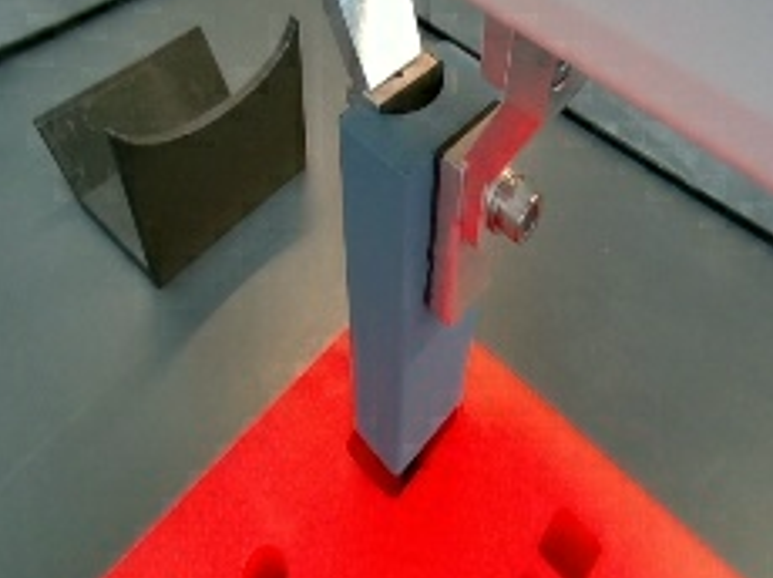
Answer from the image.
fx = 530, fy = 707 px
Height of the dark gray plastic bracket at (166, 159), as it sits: 66 mm.
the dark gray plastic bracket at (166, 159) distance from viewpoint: 264 mm.
